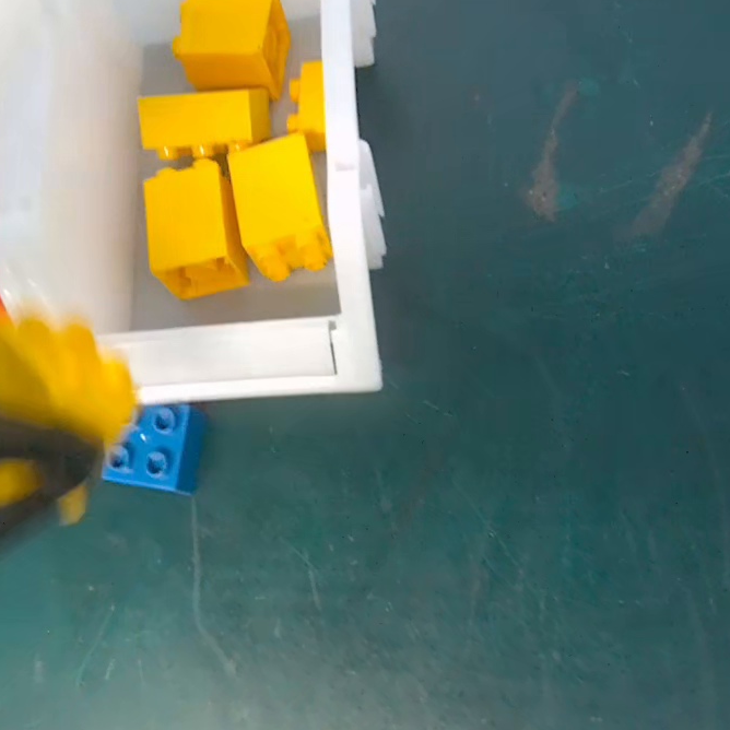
Considering only the image's vertical axis, the way the yellow brick at (195, 249) lies from the yellow lego at (232, 26) is down.
Sliding the yellow lego at (232, 26) over to the blue lego at (159, 455) would move it in the image in this vertical direction: down.
For the yellow lego at (232, 26) to be centred across the width of the image, it must move to the right.
